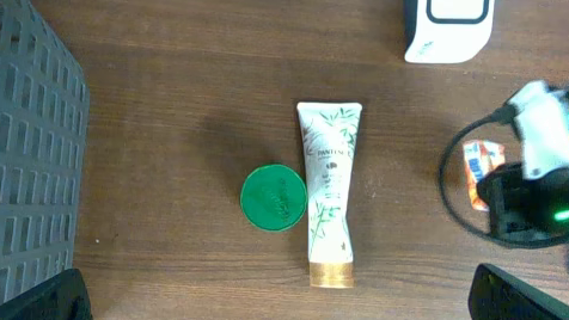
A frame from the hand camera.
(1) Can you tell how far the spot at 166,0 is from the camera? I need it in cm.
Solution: 49.0 centimetres
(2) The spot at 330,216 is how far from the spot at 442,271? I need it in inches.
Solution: 6.5 inches
